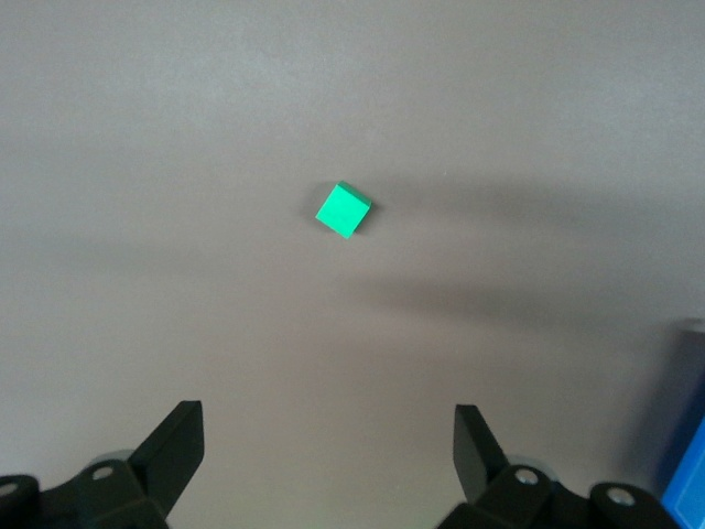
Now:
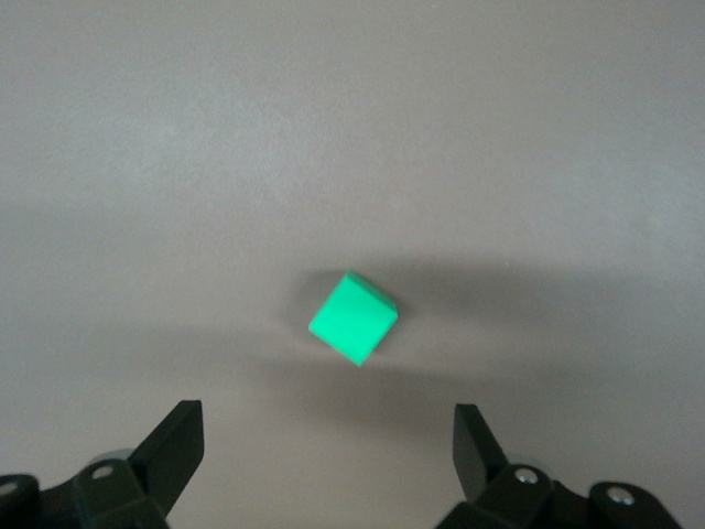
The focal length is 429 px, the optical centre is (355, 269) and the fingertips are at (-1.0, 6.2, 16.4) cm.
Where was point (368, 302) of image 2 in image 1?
[351, 200]
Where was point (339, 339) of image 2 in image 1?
[334, 223]
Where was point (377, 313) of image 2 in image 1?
[357, 207]
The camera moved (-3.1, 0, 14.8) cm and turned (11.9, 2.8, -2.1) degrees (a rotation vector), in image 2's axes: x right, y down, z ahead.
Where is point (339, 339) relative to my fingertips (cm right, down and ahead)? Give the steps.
In image 1: (334, 223)
Lens distortion: small
Without the rotation = (334, 223) rotated by (-11.9, -2.8, 2.1) degrees = (313, 311)
Disparity in y = 311 - 339 = -28 px
Pixels from centre = 311 - 269 = 42 px
Depth = (focal length × move down - pixels from centre × move ahead) / disparity = (429 × 0 - 42 × 14.8) / (-28) = (0 - 621.6) / (-28) = -621.6 / (-28) = 22.2 cm
Right of the camera = (x - centre x) × depth / focal length = (339 - 355) × 22.2 / 429 = -0.8 cm
Down from the camera = (y - centre y) × depth / focal length = (339 - 269) × 22.2 / 429 = 3.6 cm
Offset = (right, down, depth) - fingertips = (-0.8, 3.6, 22.2) - (-1.0, 6.2, 16.4) = (0.2, -2.6, 5.8) cm
Between the fingers? no
